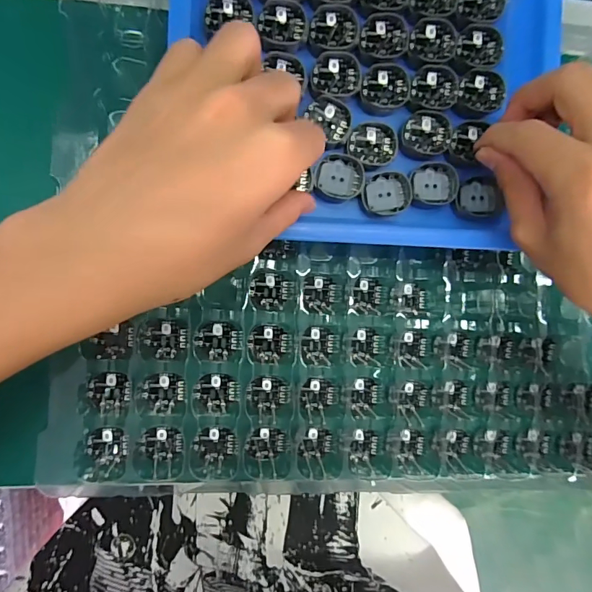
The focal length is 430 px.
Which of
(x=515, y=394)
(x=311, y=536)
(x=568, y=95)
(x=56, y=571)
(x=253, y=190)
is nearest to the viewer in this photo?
(x=253, y=190)

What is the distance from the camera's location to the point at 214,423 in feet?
0.819

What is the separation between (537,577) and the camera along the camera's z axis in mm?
1148

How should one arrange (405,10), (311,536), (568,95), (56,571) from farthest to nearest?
(311,536) → (405,10) → (56,571) → (568,95)

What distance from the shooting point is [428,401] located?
0.288 metres

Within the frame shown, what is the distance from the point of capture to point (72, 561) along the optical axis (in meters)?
0.238

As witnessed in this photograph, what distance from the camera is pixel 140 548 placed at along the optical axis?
10.88 inches

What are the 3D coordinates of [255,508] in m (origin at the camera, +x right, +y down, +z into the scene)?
(-0.033, 0.168, 0.336)

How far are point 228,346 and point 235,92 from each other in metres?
0.160

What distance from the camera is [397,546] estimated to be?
1.161ft

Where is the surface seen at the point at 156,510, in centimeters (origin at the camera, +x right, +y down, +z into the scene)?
(-10.2, 15.5, 30.2)

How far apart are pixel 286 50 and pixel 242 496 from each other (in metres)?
0.316

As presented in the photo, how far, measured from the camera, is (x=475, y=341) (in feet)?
0.967

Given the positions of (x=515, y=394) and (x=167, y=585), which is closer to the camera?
(x=167, y=585)

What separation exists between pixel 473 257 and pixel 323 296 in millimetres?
109

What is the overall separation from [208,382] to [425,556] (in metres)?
0.239

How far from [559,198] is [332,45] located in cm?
14.6

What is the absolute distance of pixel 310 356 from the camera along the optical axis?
275mm

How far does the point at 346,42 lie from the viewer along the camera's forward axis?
9.61 inches

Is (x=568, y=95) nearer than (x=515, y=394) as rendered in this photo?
Yes

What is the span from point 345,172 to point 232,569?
28.0 centimetres

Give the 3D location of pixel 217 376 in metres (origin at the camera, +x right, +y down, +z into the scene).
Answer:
(-0.050, 0.051, 0.264)

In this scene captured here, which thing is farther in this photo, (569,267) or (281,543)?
(281,543)
